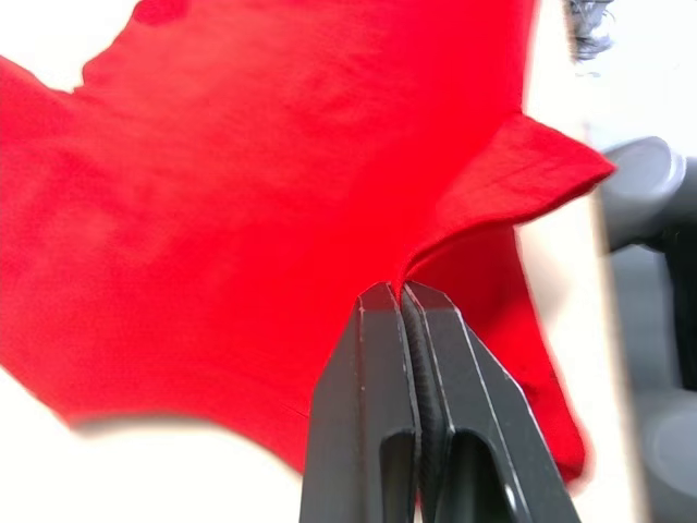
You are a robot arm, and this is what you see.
Input: how far away is point [225, 43] from the camera in this shot
[centimetres]
Output: 25.0
Input: how far away is point [209, 17] from the camera in this shot
[centimetres]
Output: 26.3
Input: how far away is point [231, 181] from the camera in this shot
[centimetres]
Output: 20.2
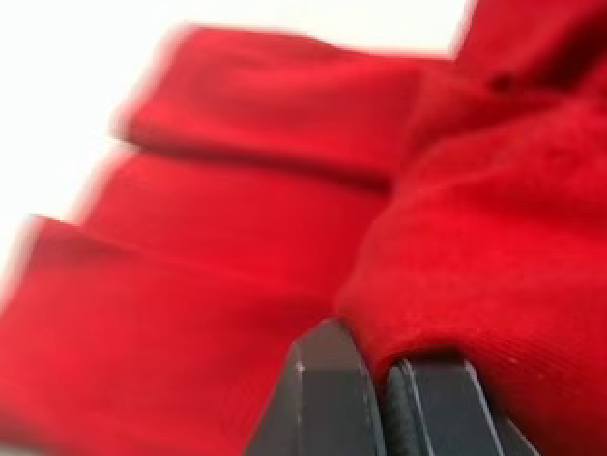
Input: how far away is point [495, 370] from the camera in this shot
[centimetres]
Output: 7.6
Input: how far away is point [165, 236] from the camera in this shot
[centimetres]
Output: 22.7
Input: how far away is point [526, 358] from the camera in this shot
[centimetres]
Output: 7.6
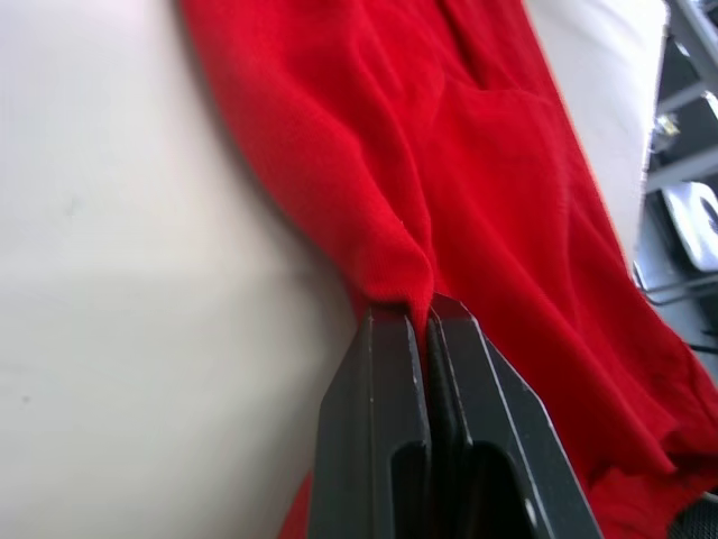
Input: how far away is point [488, 203] from the camera in this shot
[centimetres]
Output: 12.9
Input: how far away is point [209, 410] from the camera in this shot
[centimetres]
Output: 8.2
Input: how far away is point [657, 382] from the camera in this shot
[centimetres]
Output: 13.3
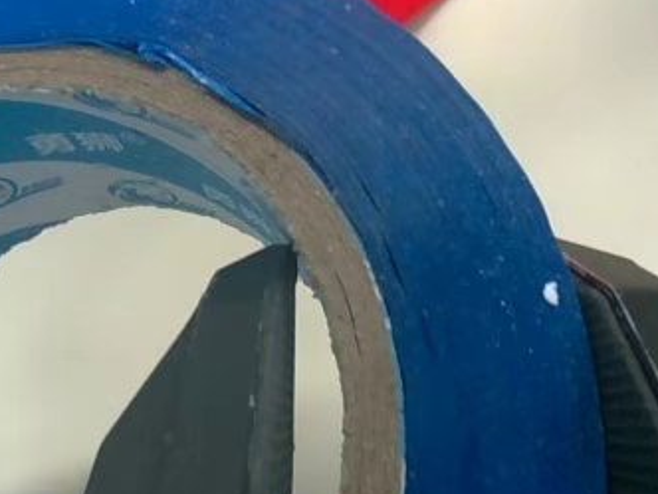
Input: how far away is point [240, 100] from the camera in this shot
[centimetres]
Output: 8.4
Input: how far away is point [230, 342] from the camera in this shot
[centimetres]
Output: 7.2
Input: how far away is point [333, 300] from the camera in this shot
[centimetres]
Output: 7.9
